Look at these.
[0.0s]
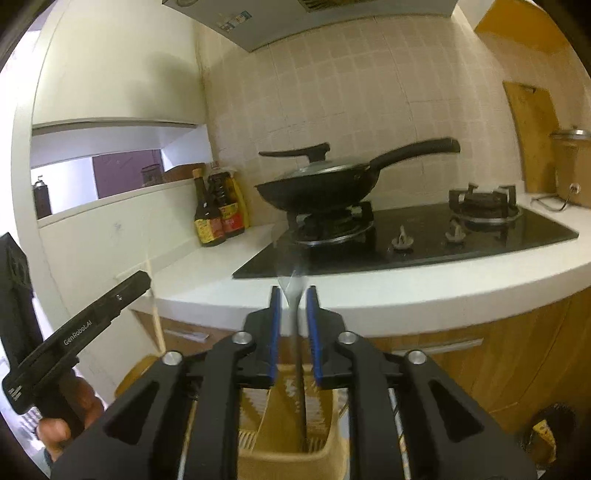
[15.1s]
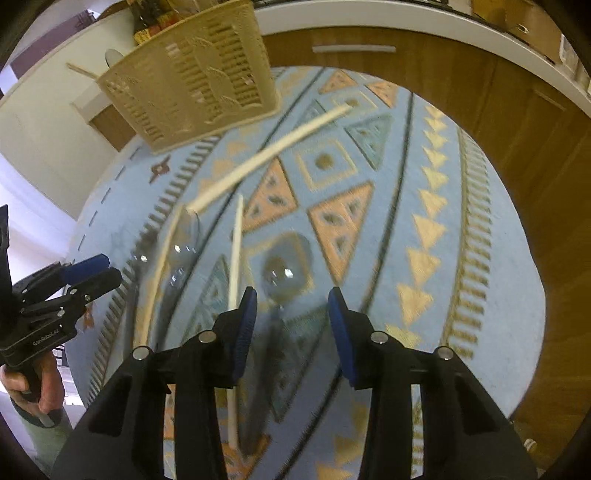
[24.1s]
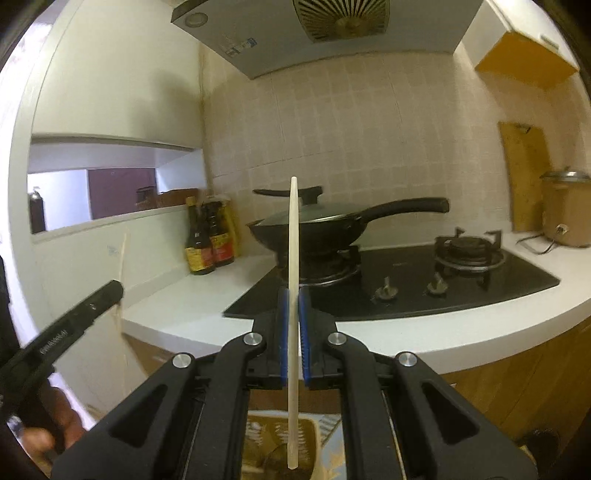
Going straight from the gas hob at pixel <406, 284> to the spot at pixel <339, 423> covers 0.296 meters.
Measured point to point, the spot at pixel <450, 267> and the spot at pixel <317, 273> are 0.326 meters apart.
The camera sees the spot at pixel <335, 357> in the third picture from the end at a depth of 0.068 meters.
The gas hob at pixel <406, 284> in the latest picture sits 0.418 meters from the camera.
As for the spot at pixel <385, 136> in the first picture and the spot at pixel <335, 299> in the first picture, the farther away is the spot at pixel <385, 136> in the first picture.
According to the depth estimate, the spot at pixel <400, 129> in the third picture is 0.684 meters from the camera.
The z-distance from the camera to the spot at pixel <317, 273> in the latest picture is 0.534 meters.
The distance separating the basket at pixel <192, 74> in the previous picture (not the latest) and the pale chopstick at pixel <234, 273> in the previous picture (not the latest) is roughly 0.194 meters.
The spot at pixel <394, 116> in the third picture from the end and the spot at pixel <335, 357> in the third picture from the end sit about 0.817 meters from each other.
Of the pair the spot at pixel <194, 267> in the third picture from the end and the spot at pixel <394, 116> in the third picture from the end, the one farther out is the spot at pixel <394, 116> in the third picture from the end.
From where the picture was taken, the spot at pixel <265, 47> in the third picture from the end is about 0.686 meters away.
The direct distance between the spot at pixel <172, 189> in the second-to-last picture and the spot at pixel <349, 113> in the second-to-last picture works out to 0.206 meters.
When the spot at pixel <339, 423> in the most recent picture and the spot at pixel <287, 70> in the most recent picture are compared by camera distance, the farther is the spot at pixel <287, 70> in the most recent picture.
